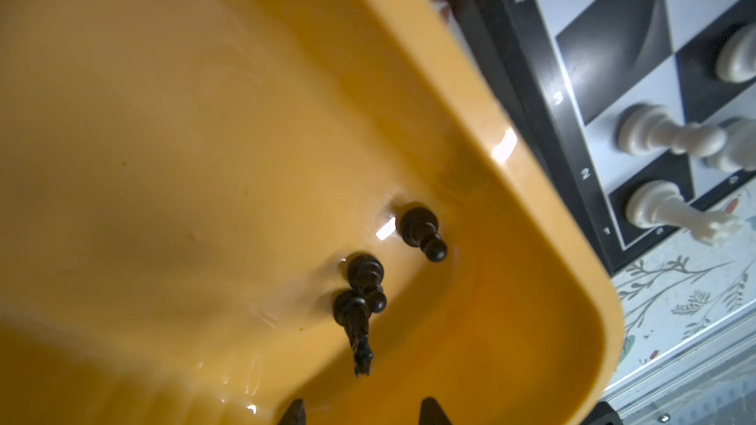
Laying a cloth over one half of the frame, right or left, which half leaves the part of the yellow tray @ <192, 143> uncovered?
Right.
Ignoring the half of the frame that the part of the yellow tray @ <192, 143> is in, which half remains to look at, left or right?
Right.
